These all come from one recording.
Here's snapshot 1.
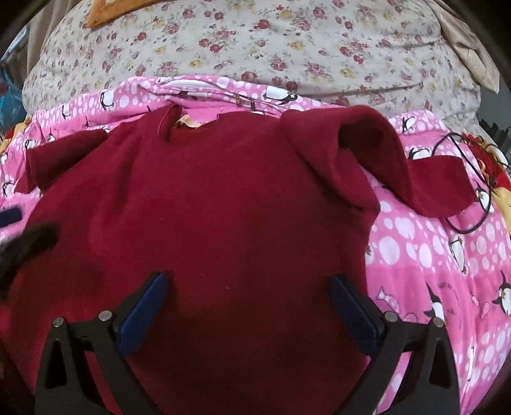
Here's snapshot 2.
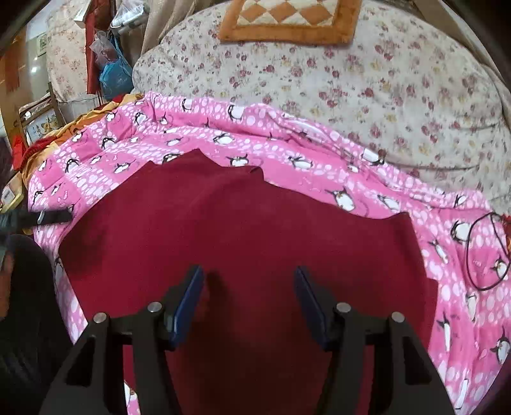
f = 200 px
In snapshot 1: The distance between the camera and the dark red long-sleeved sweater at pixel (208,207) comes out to 14 cm.
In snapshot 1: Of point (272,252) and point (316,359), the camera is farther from point (272,252).
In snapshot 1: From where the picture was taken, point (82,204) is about 14 cm away.
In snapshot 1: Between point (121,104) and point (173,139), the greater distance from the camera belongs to point (121,104).
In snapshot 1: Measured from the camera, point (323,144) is 11 cm away.
